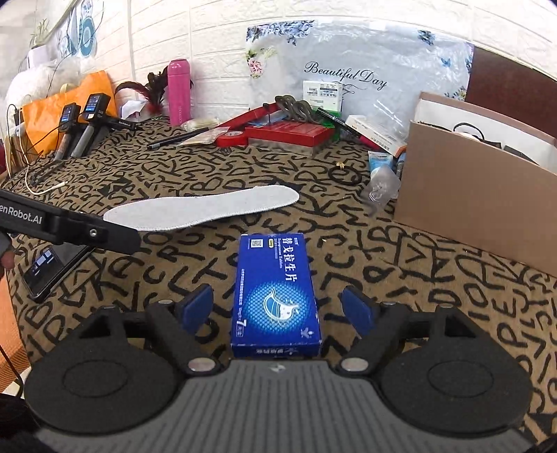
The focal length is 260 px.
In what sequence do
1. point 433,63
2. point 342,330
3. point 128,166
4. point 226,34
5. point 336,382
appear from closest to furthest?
point 336,382 < point 342,330 < point 433,63 < point 128,166 < point 226,34

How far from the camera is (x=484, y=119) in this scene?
0.334 m

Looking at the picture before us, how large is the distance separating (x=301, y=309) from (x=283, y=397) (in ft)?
0.408

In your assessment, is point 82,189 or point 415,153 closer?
point 415,153

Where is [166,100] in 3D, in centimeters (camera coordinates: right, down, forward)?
(-36.3, -40.6, 69.9)

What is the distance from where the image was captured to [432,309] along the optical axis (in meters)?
0.181

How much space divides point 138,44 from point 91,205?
2.429ft

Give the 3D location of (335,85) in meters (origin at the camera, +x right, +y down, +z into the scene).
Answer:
(0.108, -0.280, 0.450)

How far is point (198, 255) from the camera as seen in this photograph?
0.241 meters

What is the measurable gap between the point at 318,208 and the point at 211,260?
0.137 m

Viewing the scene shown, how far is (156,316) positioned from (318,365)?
0.186ft

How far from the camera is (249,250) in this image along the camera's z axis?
21.9cm

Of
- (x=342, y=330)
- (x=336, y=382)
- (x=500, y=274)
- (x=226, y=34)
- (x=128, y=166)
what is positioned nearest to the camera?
(x=336, y=382)

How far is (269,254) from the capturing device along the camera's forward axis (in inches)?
8.43

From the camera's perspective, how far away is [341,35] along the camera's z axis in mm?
399

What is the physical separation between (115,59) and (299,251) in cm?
114.3

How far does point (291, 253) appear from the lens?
21.5 centimetres

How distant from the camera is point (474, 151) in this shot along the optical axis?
0.606ft

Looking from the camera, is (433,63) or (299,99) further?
(299,99)

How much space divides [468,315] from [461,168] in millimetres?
138

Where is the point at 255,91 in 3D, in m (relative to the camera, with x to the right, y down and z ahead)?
(-0.060, -0.338, 0.578)

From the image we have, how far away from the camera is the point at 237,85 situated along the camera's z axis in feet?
1.983
